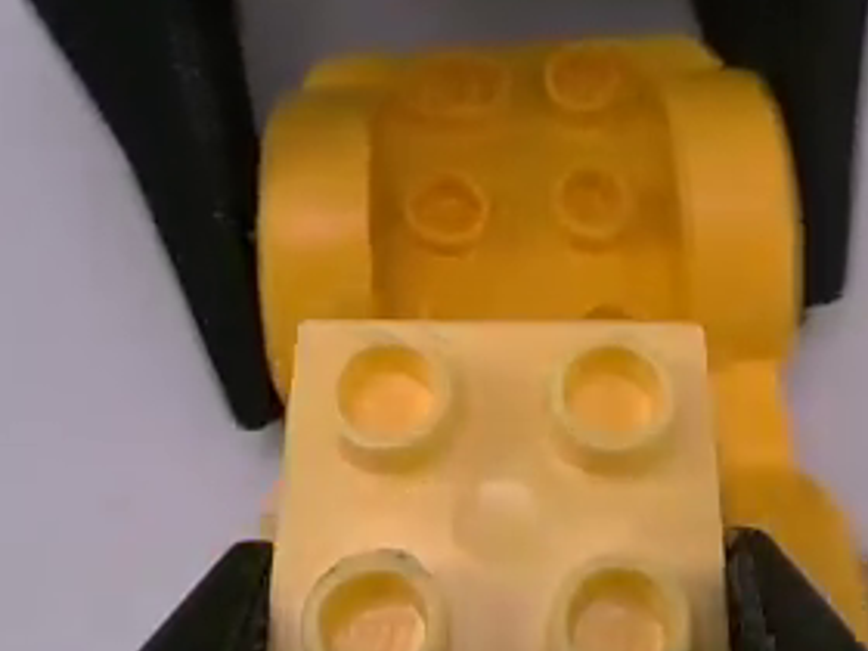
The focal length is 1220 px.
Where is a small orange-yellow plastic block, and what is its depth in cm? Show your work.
Location: (500, 643)
Edge pixels: (271, 606), (723, 606)
Size in pixels = 723 - 271 = 452 px
Real size ≈ 3.2 cm
Depth = focal length × real size / size in pixels = 1220 × 3.2 / 452 = 8.6 cm
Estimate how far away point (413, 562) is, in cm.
8.4
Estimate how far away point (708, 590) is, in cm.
8.4
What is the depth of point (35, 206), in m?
0.16
